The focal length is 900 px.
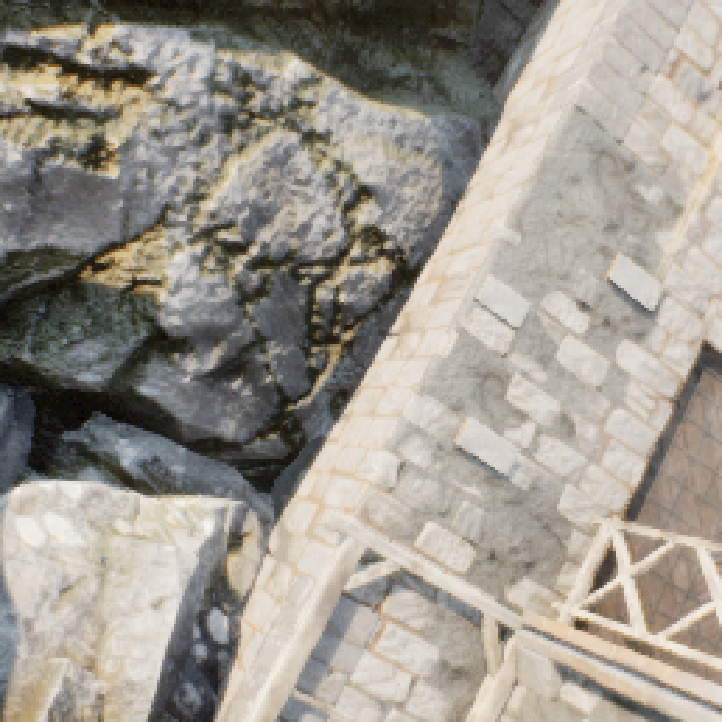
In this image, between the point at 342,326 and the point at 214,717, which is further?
the point at 342,326

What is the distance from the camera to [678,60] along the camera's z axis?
35.5 feet

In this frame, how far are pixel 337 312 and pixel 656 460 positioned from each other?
4255mm

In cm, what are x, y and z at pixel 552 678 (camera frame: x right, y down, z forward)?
(193, 318, 874)

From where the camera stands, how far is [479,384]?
962cm

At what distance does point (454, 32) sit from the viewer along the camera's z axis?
40.7 ft

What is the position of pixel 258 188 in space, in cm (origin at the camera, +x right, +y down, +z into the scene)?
(-109, -186, 990)

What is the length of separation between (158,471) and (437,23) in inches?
277

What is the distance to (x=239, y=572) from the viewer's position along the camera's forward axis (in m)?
10.2

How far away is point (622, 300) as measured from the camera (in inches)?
408

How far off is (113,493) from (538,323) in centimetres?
493

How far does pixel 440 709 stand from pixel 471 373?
3562mm

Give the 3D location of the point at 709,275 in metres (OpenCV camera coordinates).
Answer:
(4.30, -1.03, 10.85)

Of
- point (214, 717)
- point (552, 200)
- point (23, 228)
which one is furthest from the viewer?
point (552, 200)

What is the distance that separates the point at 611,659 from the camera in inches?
314

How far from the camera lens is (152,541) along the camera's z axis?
9131mm

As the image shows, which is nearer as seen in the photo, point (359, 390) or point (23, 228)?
point (23, 228)

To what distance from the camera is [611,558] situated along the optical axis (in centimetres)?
1038

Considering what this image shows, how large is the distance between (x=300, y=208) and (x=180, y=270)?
5.41 feet

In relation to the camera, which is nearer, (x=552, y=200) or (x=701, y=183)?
(x=552, y=200)

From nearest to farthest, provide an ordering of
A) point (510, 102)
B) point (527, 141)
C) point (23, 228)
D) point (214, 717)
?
1. point (23, 228)
2. point (214, 717)
3. point (527, 141)
4. point (510, 102)

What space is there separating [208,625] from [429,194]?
5.81 meters

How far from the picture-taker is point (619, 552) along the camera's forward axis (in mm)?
8780
